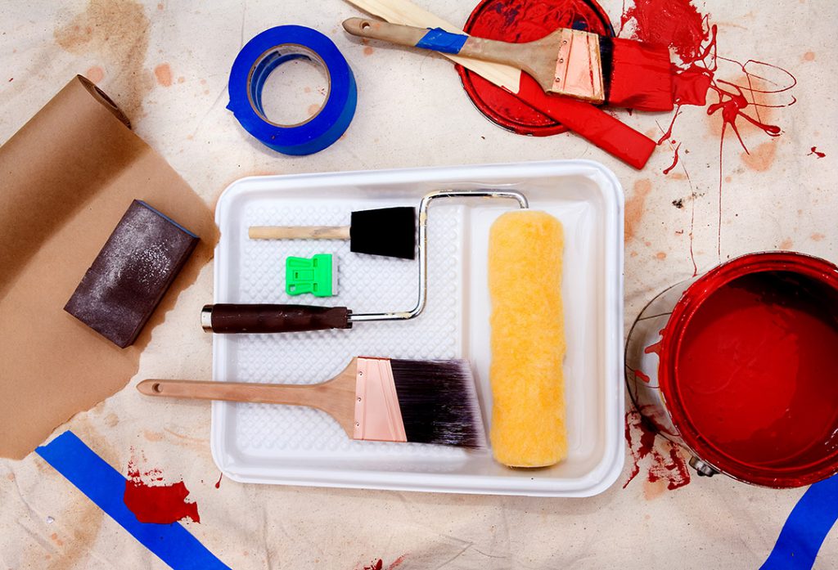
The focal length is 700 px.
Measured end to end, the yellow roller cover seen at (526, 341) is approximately 8.7 inches.
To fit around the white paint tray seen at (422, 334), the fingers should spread 11.8 inches.
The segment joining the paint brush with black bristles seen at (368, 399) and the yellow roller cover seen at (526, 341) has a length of 5.8 inches.
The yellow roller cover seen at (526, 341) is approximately 2.4 inches in width.
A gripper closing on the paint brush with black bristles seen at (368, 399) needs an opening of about 2.9 inches.
